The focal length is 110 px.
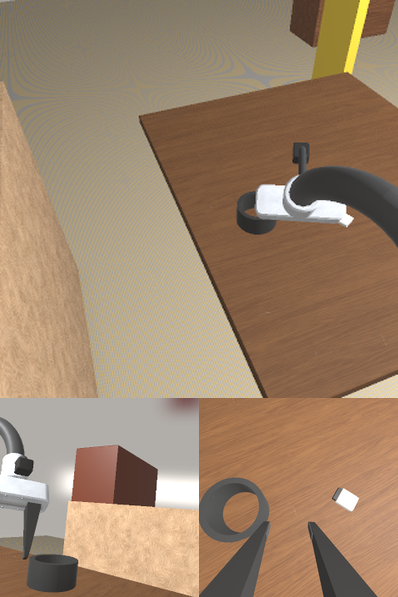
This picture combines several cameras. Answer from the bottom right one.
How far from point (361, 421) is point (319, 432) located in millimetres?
115

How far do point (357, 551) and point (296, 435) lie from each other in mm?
269

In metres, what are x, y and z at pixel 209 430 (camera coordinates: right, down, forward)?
(-0.199, -0.149, 0.222)

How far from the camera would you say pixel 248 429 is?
0.778 feet

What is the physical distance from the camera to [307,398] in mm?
284

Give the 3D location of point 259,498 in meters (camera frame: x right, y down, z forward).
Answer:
(-0.060, 0.002, 0.157)

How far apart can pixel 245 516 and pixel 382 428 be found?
384 mm

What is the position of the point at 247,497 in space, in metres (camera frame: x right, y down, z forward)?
(-0.100, 0.000, 0.201)

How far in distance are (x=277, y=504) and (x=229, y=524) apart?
9.6 cm

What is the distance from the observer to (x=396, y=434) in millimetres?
293

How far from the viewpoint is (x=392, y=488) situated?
0.253m

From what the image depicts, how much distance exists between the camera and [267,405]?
0.858 feet

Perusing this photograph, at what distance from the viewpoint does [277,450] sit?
0.771 ft

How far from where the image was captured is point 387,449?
27.7 cm

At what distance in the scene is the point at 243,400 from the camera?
255 millimetres

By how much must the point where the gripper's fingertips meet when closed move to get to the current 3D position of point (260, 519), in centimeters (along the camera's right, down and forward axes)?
(-4.1, -0.7, -0.7)

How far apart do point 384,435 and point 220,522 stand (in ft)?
1.341

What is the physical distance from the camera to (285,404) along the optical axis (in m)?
0.270

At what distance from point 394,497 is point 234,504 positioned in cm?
32.5
